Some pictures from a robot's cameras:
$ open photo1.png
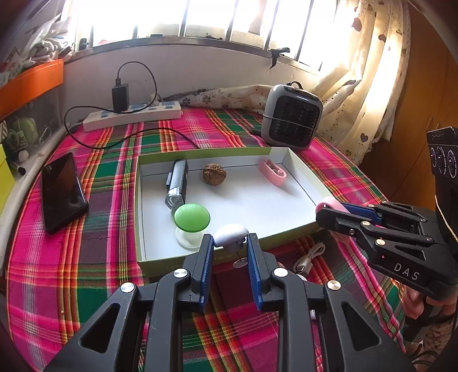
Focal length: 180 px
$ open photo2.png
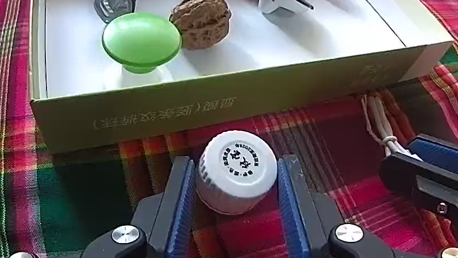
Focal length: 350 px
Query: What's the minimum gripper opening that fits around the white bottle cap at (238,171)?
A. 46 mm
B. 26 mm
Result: B.
